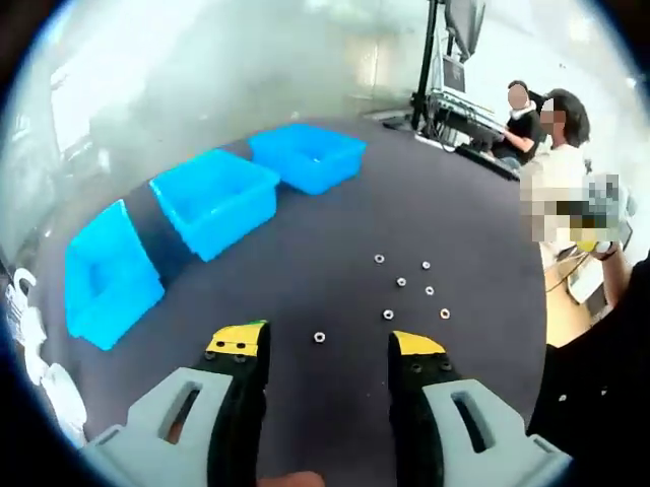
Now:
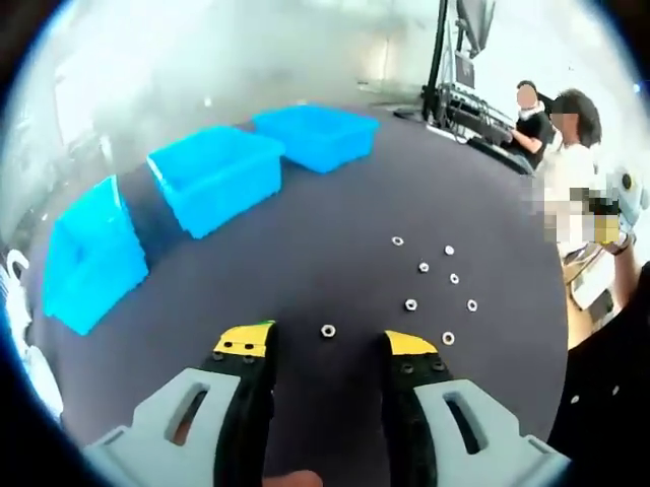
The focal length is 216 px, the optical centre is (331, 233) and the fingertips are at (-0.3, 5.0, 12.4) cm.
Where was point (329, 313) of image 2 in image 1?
[319, 322]
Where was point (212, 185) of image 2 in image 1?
[215, 216]
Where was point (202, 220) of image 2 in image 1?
[209, 245]
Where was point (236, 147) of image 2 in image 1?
[233, 175]
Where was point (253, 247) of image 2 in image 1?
[255, 268]
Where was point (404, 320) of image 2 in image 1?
[382, 327]
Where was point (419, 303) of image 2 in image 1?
[396, 313]
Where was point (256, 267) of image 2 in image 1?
[258, 285]
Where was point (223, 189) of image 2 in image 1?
[225, 218]
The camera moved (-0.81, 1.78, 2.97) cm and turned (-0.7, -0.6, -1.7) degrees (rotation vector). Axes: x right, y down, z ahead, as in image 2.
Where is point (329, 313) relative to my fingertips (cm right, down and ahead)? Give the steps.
Same point in image 1: (319, 322)
Lens distortion: small
Without the rotation = (319, 322) rotated by (0.7, 0.6, 1.7) degrees = (319, 319)
Parallax in x = 319 - 329 = -10 px
Pixels from centre = 319 - 331 = -12 px
Depth = (focal length * move right - pixels from centre * move ahead) / parallax = (216 * (-0.81) - (-12) * 2.97) / (-10) = (-174.96 - (-35.64)) / (-10) = -139.32 / (-10) = 13.9 cm
Right of the camera ~ -0.1 cm
Down from the camera ~ 5.4 cm
From the fingertips = (right, down, depth) - fingertips = (-0.1, 5.4, 13.9) - (-0.3, 5.0, 12.4) = (0.2, 0.4, 1.5) cm
If I closed now, would that point be between the fingertips? maybe
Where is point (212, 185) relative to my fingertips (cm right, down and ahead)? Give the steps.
Same point in image 1: (215, 216)
Lens distortion: too large to triangulate
Estimated depth ~ 15.0 cm
Right of the camera ~ -9.4 cm
Down from the camera ~ -3.9 cm
From the fingertips = (right, down, depth) - fingertips = (-9.4, -3.9, 15.0) - (-0.3, 5.0, 12.4) = (-9.1, -8.9, 2.6) cm
If I closed now, would that point be between the fingertips? no
